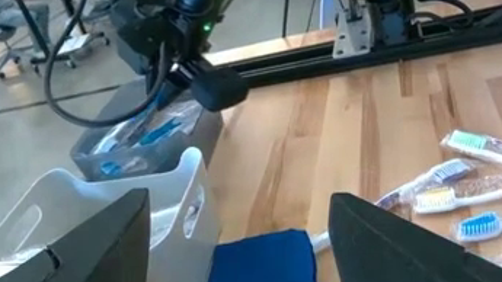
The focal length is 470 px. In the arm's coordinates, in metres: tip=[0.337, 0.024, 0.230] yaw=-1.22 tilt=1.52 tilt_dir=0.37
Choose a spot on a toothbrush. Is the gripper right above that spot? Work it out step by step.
Toothbrush: pixel (486, 226)
Spot straight below the gripper: below the picture
Gap right in the picture ≈ 0.151 m
Gap up in the picture ≈ 0.196 m
Picture right, in the arm's axes = (cos(yaw), sin(yaw)) = (cos(-1.22), sin(-1.22)) = (0.344, -0.939)
Picture up, in the arm's axes = (-sin(yaw), cos(yaw)) = (0.939, 0.344)
Move = gap right * picture right + gap up * picture up = 0.151 * (0.344, -0.939) + 0.196 * (0.939, 0.344) = (0.236, -0.074) m
New position = tip + move = (0.337, 0.024) + (0.236, -0.074) = (0.573, -0.050) m
Distance to move = sqrt(0.236^2 + (-0.074)^2) = 0.247 m
Lined up (within 0.02 m)? 0.247 >= 0.02, so no
